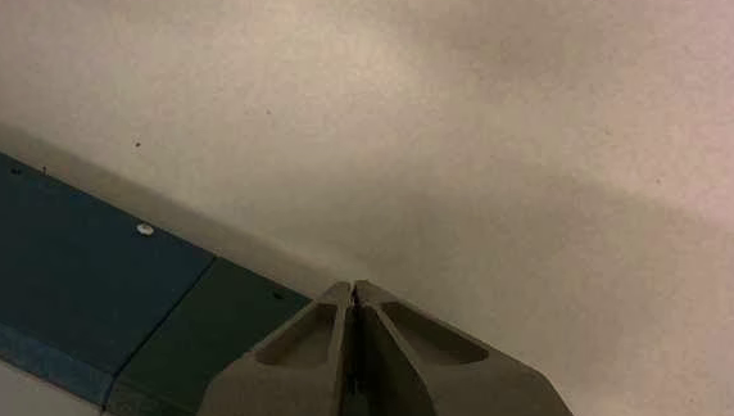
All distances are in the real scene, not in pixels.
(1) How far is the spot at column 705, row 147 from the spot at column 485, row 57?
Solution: They're about 2.9 in apart.
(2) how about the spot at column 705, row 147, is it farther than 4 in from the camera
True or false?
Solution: True.
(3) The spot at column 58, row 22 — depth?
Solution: It's about 7.0 in away.
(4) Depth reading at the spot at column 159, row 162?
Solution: Estimated at 7.4 in.
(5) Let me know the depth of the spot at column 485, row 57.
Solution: Its depth is about 6.9 in.
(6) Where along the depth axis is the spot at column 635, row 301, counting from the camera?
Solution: That's 7.5 in.
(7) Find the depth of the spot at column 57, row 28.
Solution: The camera is 7.0 in from the spot at column 57, row 28.
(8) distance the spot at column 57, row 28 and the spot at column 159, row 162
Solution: The distance is about 2.3 in.
